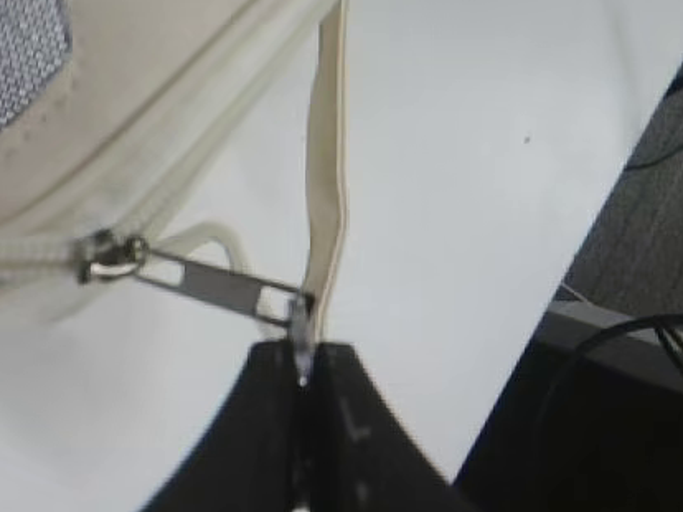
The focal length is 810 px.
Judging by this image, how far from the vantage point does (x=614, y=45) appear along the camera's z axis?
0.328m

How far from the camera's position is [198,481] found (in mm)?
82

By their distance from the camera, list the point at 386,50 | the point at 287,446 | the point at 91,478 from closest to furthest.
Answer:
the point at 287,446
the point at 91,478
the point at 386,50

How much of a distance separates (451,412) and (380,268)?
6.1 cm

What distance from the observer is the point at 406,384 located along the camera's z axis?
0.299 meters

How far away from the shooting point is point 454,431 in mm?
308

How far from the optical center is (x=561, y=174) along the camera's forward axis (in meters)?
0.324

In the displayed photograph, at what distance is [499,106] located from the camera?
12.17 inches

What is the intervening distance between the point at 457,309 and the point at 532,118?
0.262ft

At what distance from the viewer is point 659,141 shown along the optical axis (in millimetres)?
1455

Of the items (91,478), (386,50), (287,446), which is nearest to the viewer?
(287,446)

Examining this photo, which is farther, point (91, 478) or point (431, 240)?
point (431, 240)

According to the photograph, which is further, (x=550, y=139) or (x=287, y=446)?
(x=550, y=139)

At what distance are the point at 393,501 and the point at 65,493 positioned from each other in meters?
0.150

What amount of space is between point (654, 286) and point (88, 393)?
4.489 feet

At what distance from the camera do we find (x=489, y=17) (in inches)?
11.96

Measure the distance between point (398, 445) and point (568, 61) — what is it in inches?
10.33

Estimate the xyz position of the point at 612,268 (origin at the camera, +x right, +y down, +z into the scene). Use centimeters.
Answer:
(45.8, 1.8, 142.0)

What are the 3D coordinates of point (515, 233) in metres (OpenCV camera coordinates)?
(0.067, -0.009, 0.317)

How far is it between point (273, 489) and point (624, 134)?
0.288 meters

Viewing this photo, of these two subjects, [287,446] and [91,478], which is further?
[91,478]

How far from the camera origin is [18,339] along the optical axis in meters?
0.206

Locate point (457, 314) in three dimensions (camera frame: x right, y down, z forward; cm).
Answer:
(4.3, 2.1, 30.7)
